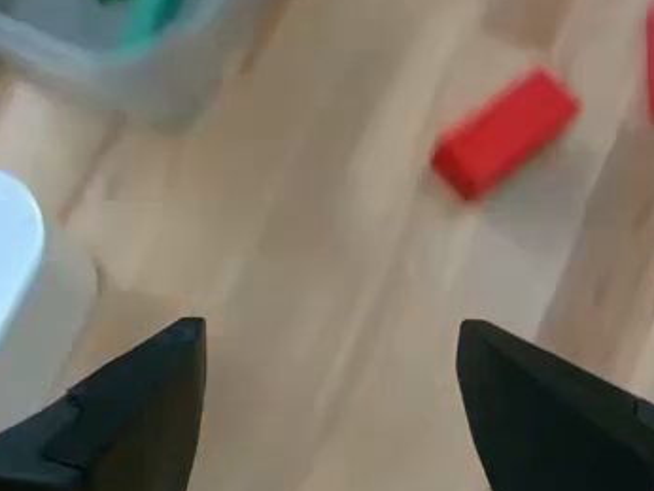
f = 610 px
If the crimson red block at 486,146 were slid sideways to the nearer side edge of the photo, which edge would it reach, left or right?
right
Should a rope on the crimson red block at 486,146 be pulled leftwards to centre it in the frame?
yes
